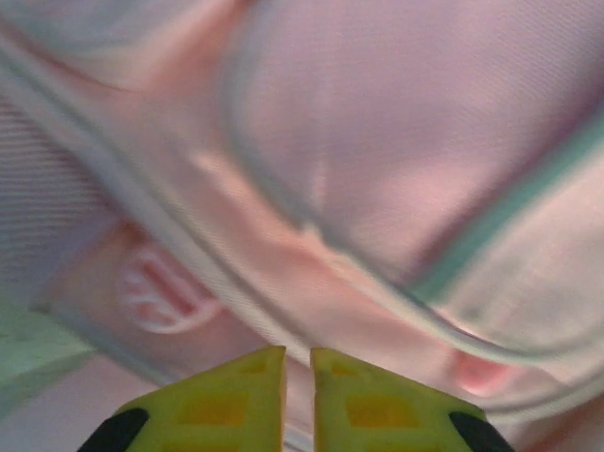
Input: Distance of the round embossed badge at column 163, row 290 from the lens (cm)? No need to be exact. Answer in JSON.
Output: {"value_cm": 14}
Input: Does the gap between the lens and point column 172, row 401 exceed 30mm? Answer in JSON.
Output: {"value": true}
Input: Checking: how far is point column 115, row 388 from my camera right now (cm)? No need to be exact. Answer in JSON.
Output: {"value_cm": 17}
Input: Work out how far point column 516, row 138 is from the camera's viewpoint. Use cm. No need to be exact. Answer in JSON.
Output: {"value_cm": 13}
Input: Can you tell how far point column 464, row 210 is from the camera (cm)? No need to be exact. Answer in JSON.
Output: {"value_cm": 13}
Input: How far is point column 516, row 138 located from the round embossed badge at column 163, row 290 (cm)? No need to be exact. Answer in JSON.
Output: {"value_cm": 13}
